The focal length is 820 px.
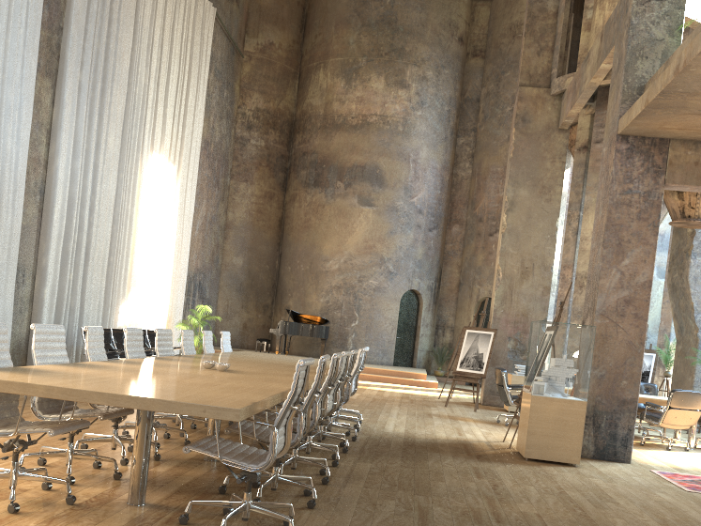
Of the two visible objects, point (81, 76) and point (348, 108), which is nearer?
point (81, 76)

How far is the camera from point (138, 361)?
22.3ft

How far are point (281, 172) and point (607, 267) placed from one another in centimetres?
1674

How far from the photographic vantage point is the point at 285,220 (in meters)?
25.6

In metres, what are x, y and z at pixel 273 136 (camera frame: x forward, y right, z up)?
(25.35, -2.34, 3.77)

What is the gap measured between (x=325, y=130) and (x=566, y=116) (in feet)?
31.5

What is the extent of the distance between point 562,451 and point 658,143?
151 inches

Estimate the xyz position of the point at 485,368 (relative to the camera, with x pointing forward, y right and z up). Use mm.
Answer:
(15054, 2459, -1931)

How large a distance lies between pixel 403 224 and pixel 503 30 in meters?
6.42

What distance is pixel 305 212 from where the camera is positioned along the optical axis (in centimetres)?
2459

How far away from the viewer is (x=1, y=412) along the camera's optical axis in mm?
4769

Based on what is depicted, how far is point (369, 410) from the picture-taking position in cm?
1276

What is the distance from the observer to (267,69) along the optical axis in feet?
82.6

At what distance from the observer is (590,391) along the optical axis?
32.4 ft

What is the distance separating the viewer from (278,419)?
4.38 meters

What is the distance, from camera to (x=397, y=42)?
79.7 feet

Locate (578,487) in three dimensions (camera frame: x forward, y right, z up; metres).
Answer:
(7.57, 2.11, -2.07)

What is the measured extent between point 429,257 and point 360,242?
2244 mm

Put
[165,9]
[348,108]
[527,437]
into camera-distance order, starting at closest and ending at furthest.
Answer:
[527,437], [165,9], [348,108]

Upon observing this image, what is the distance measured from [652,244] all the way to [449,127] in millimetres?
15668

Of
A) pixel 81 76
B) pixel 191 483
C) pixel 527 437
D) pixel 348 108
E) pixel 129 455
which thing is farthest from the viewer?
pixel 348 108

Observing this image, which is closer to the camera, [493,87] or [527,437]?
[527,437]

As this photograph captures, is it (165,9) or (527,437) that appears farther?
(165,9)
